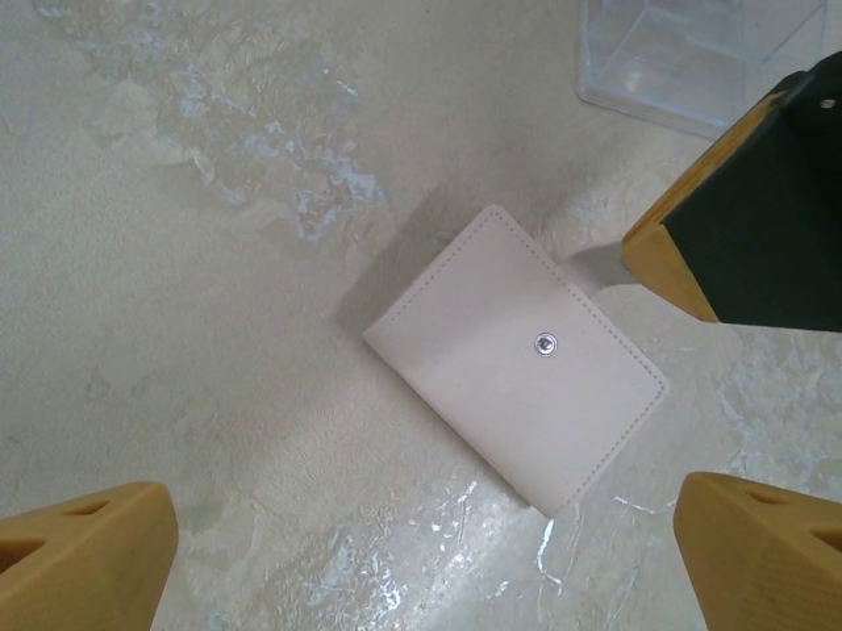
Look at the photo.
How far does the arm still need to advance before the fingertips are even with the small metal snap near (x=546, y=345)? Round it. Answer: Approx. 10 cm
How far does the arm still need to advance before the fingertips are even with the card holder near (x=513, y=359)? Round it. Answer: Approx. 10 cm
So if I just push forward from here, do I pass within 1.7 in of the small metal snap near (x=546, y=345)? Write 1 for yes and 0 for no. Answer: 0
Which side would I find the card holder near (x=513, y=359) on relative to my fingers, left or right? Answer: Right
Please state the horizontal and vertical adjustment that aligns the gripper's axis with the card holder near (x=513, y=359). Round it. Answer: Right 4 cm, then down 3 cm
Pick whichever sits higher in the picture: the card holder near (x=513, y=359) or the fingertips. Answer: The card holder near (x=513, y=359)
